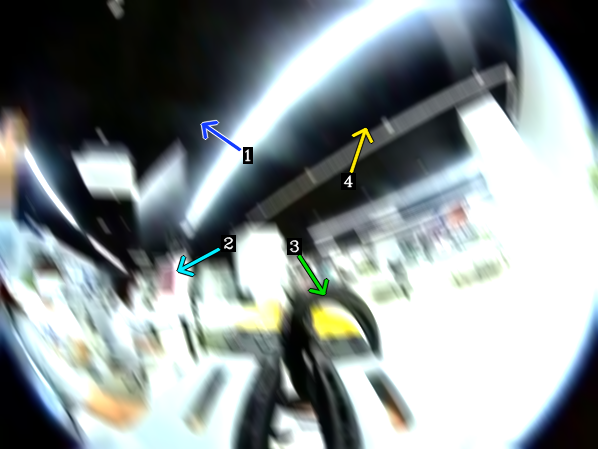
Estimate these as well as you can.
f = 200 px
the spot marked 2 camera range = 0.77 metres.
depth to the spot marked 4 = 2.55 metres.
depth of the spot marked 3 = 0.10 metres.
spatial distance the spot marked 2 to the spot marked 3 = 0.88 metres.
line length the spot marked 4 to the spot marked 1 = 2.24 metres.
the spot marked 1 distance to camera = 2.05 metres.
